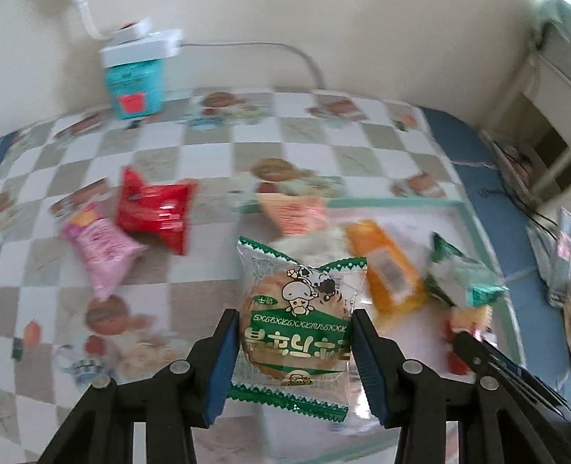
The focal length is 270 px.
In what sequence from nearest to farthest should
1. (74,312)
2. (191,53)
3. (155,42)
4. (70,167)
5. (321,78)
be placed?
(74,312) < (155,42) < (70,167) < (191,53) < (321,78)

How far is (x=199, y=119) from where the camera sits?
36.0 centimetres

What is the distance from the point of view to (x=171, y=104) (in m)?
0.38

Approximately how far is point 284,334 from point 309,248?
0.12 metres

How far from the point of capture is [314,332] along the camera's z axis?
0.10 meters

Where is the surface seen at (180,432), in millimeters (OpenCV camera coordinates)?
(-26, 47, 48)

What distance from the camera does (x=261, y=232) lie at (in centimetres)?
27.1

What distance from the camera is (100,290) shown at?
19.7 centimetres

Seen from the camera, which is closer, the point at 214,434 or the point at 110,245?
the point at 214,434

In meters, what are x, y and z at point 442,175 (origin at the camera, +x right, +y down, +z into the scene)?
(0.249, -0.094, 0.375)

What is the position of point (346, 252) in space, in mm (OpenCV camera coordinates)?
(49, 17, 217)

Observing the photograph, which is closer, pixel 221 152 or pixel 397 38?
pixel 221 152

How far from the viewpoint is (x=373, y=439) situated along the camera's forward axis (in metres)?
0.18

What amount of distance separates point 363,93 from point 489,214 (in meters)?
0.32

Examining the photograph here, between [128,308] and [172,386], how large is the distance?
190 mm

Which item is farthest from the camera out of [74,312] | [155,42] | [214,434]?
[155,42]

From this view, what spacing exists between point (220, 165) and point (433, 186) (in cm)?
29.8

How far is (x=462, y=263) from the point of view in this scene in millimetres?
224

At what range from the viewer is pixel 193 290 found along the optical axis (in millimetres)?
234

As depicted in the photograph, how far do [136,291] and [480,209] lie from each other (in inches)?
19.03

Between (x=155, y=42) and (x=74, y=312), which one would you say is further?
(x=155, y=42)

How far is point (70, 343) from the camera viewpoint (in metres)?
0.18

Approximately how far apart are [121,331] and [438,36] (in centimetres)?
64.8
